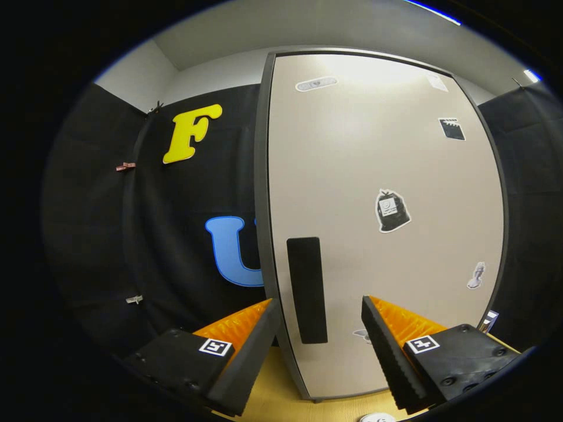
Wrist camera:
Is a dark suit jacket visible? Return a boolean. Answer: false
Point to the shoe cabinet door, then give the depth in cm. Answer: [387, 235], 18.0 cm
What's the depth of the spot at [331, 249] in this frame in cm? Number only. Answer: 19.1
